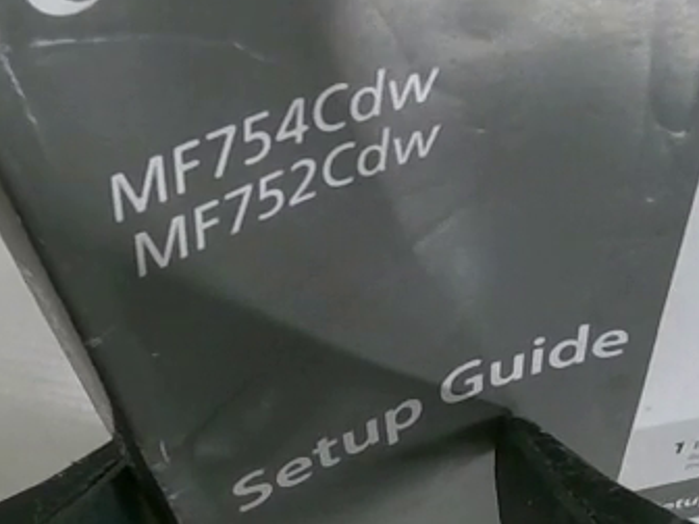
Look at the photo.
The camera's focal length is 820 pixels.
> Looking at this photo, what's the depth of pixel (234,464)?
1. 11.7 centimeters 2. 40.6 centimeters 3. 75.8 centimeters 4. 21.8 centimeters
1
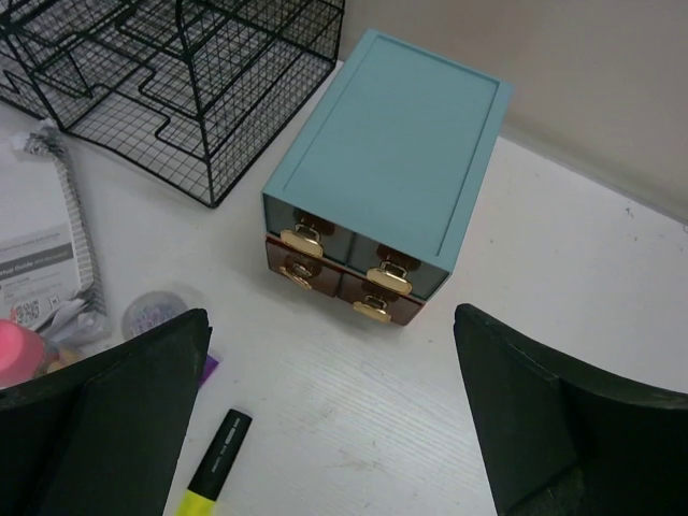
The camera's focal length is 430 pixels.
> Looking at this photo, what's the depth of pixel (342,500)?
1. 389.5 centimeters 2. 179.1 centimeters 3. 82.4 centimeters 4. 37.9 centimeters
4
